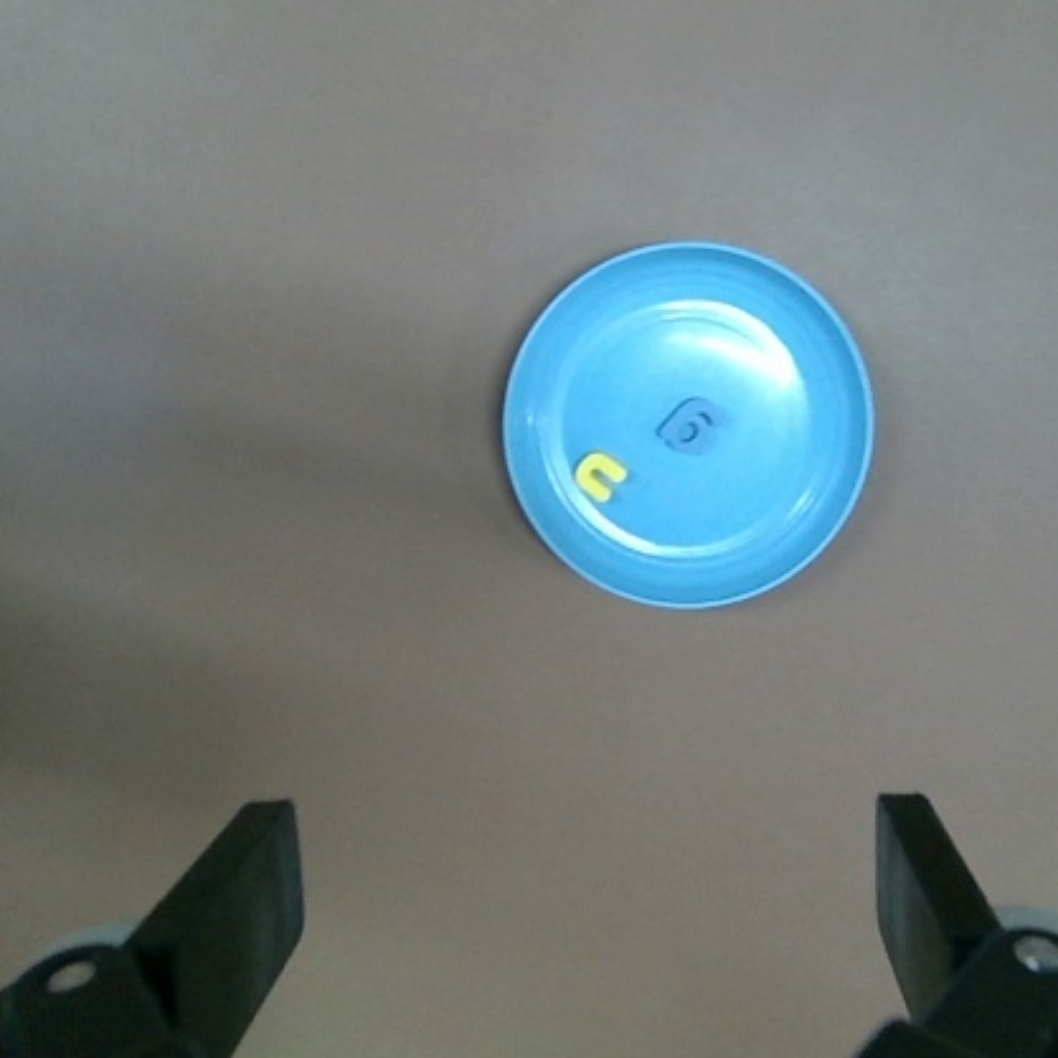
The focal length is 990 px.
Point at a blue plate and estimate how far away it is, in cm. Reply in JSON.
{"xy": [691, 399], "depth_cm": 53.9}
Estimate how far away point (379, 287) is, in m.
0.535
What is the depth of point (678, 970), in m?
0.603
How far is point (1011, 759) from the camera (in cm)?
58.3
